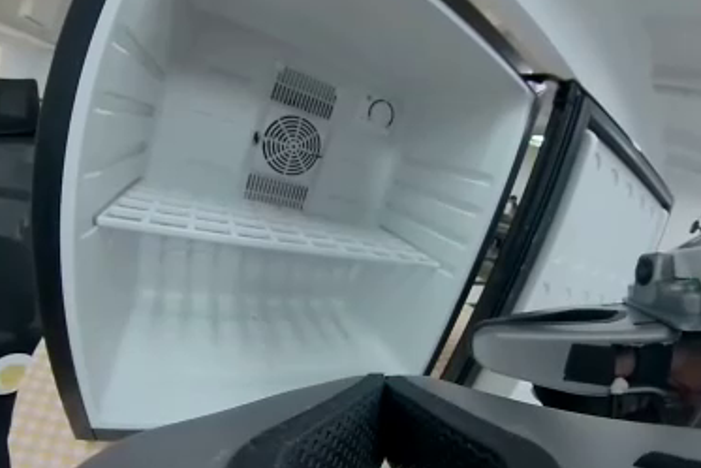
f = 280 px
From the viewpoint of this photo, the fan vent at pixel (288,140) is 36 centimetres away.
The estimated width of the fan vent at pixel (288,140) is 8 centimetres.
